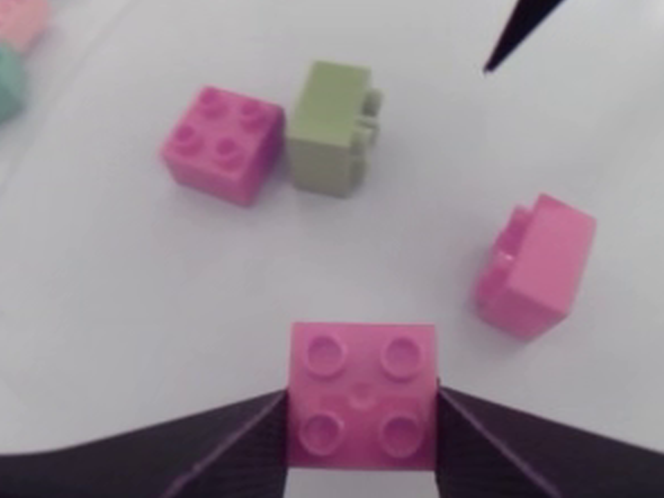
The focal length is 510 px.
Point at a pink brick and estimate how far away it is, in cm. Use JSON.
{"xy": [363, 363], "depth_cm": 10.2}
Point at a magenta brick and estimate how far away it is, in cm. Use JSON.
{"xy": [223, 145], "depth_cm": 15.3}
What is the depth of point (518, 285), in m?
0.126
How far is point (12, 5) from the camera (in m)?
0.183
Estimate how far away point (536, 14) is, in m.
0.117
